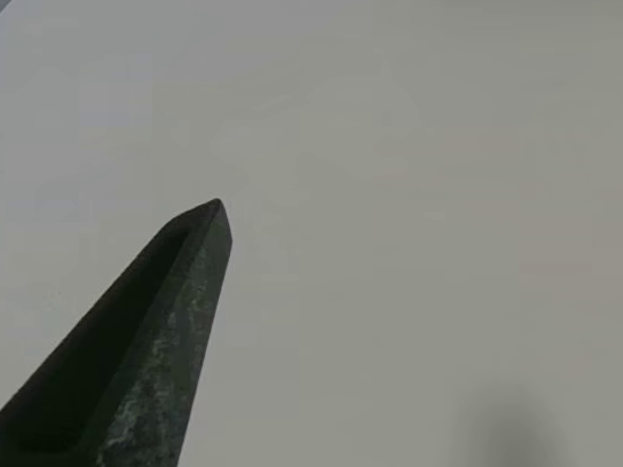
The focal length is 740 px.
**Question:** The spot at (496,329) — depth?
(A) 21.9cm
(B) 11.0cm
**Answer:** (A)

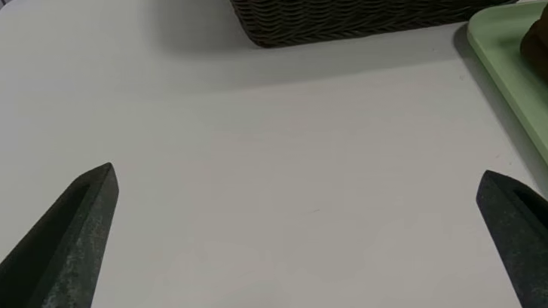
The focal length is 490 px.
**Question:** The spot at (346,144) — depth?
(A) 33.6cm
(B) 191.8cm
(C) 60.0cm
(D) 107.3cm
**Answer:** (A)

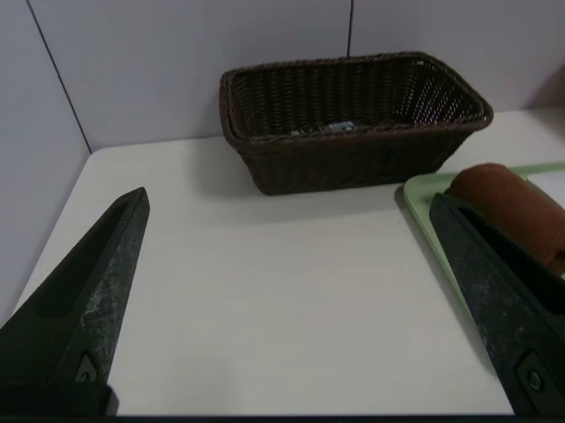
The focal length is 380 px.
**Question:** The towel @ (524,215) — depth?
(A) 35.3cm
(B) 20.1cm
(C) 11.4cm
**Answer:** (A)

